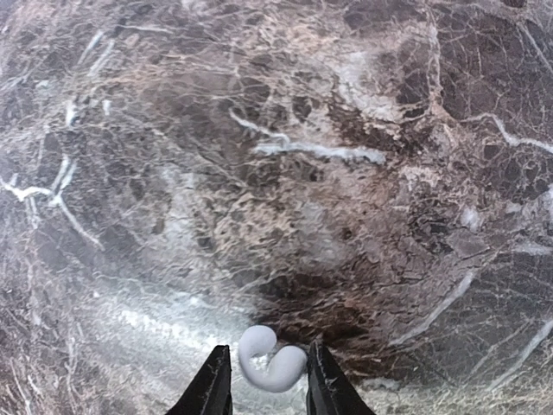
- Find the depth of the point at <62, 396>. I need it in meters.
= 0.148
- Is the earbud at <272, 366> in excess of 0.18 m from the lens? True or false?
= false
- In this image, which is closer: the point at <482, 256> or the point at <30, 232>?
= point at <482, 256>
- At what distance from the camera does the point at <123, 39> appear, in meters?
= 0.125
